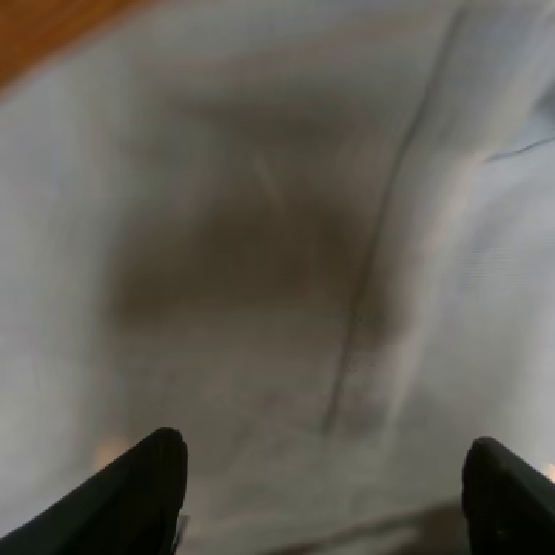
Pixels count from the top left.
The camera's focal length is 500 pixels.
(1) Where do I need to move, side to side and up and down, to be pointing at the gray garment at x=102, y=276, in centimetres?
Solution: 5.8 cm to the left, then 1.6 cm up
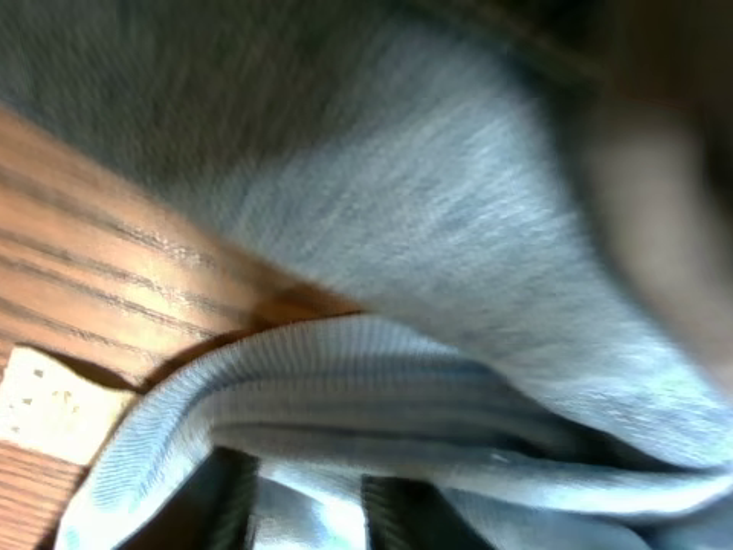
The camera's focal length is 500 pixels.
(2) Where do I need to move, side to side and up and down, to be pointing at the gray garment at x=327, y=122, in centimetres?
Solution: 0.3 cm to the right, then 6.1 cm up
